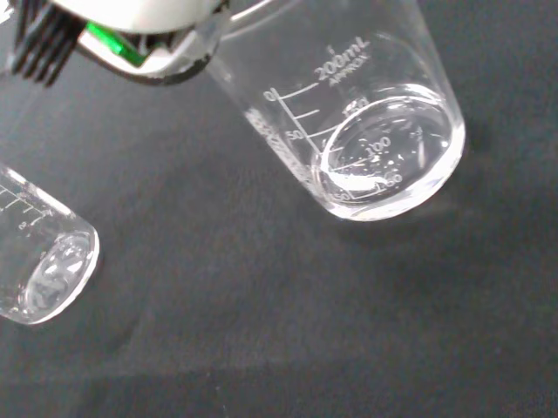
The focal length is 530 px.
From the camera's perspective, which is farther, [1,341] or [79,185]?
[79,185]

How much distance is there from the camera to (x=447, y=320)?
0.163 m

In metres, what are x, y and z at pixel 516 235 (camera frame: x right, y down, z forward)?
(0.073, 0.008, 0.168)

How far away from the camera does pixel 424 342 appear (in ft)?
0.535

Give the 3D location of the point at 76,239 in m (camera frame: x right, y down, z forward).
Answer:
(-0.106, 0.016, 0.276)

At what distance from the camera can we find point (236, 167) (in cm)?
26.4

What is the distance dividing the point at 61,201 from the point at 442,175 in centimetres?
24.9

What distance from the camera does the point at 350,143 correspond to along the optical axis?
0.546 feet

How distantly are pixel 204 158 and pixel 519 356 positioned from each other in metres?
0.186

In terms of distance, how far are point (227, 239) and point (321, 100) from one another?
0.101m

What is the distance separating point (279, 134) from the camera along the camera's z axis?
0.563 feet

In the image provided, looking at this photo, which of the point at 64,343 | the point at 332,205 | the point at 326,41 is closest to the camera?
the point at 326,41

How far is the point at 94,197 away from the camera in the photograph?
321mm

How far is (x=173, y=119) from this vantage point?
1.064 feet

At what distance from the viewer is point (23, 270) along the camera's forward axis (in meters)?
0.260

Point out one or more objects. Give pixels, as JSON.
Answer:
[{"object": "close beaker", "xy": [376, 131]}]

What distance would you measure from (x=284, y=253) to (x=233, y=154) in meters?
0.078

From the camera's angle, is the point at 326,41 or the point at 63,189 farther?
the point at 63,189
